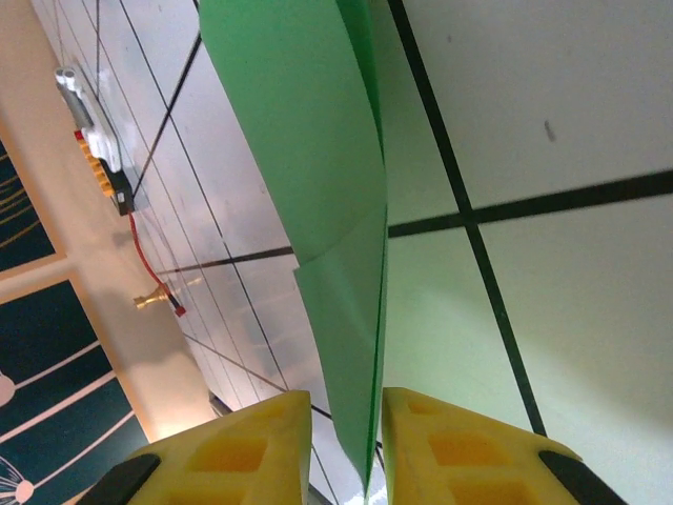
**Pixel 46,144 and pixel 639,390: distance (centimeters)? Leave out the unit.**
76.2

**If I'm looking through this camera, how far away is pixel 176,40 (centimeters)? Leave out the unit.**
20.1

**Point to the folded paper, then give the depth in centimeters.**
337,179, 13.4 centimetres

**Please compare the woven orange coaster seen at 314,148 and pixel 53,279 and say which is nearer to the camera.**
no woven orange coaster in this image

